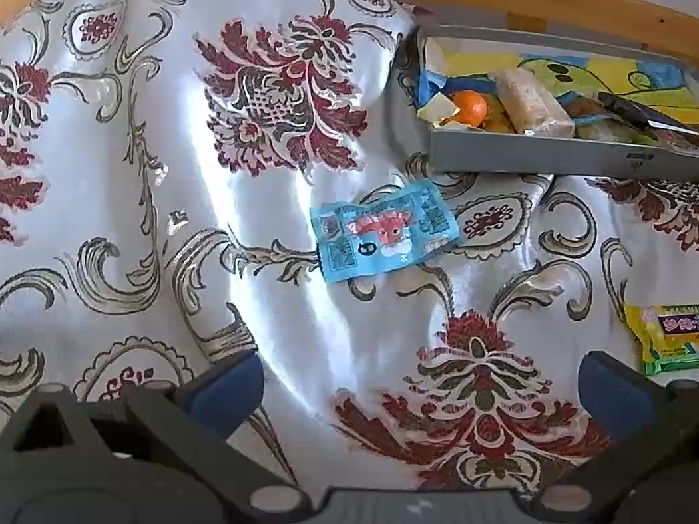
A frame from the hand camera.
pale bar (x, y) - (534,100)
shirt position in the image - Not in view.
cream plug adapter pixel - Not in this picture.
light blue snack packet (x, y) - (385,230)
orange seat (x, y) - Orange seat not found.
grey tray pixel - (604,163)
